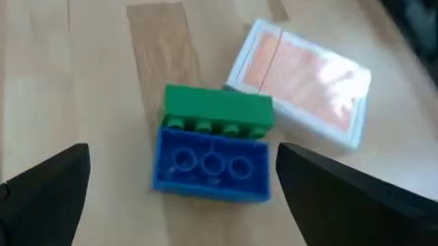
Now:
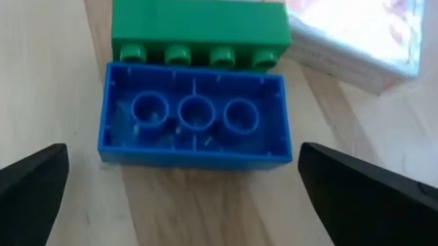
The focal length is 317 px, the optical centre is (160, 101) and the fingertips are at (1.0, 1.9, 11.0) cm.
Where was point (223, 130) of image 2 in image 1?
[228, 176]
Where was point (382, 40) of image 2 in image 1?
[335, 123]
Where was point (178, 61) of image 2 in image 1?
[203, 130]
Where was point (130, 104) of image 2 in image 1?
[172, 155]
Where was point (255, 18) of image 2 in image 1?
[252, 106]
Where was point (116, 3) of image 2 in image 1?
[168, 91]
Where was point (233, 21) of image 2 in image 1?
[239, 108]
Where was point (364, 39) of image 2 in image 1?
[323, 122]
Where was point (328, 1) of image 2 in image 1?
[302, 93]
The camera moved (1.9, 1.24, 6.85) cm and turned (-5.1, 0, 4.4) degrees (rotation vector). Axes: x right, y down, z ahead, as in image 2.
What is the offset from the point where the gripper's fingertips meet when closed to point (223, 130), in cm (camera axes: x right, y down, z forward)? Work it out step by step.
Same point in image 1: (228, 176)
Lens distortion: small
Corrected for the turn = (228, 176) rotated by (5.1, 0, -4.4) degrees = (231, 141)
Shift in y = 141 - 130 = 11 px
Pixels from centre = 141 - 101 = 40 px
Depth = (focal length * move down - pixels from centre * move ahead) / shift = (317 * 1.24 - 40 * 6.85) / 11 = (393.08 - 274) / 11 = 119.08 / 11 = 10.8 cm
Right of the camera = (x - centre x) * depth / focal length = (223 - 160) * 10.8 / 317 = 2.1 cm
Down from the camera = (y - centre y) * depth / focal length = (130 - 101) * 10.8 / 317 = 1.0 cm
Offset = (right, down, depth) - fingertips = (2.1, 1.0, 10.8) - (1.0, 1.9, 11.0) = (1.1, -0.9, -0.2) cm
If I closed now, would that point be between the fingertips? yes
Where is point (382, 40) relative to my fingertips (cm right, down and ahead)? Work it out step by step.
Same point in image 1: (335, 123)
Lens distortion: small
Corrected for the turn = (335, 123) rotated by (5.1, 0, -4.4) degrees = (335, 81)
Shift in x = 335 - 382 = -47 px
Pixels from centre = 335 - 160 = 175 px
Depth = (focal length * move right - pixels from centre * move ahead) / shift = (317 * 1.9 - 175 * 6.85) / (-47) = (602.3 - 1198.75) / (-47) = -596.45 / (-47) = 12.7 cm
Right of the camera = (x - centre x) * depth / focal length = (382 - 160) * 12.7 / 317 = 8.9 cm
Down from the camera = (y - centre y) * depth / focal length = (40 - 101) * 12.7 / 317 = -2.4 cm
Offset = (right, down, depth) - fingertips = (8.9, -2.4, 12.7) - (1.0, 1.9, 11.0) = (7.9, -4.3, 1.7) cm
If I closed now, would that point be between the fingertips? no
